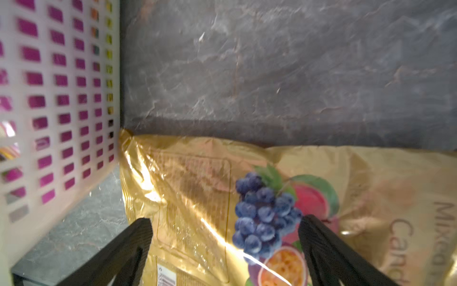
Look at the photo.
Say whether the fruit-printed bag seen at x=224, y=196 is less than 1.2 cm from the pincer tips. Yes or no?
No.

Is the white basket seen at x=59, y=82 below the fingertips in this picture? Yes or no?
No.

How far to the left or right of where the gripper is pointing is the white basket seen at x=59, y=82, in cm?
Best guess: 9.9 cm left.

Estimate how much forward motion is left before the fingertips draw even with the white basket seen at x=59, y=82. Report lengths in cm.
About 3.5 cm.

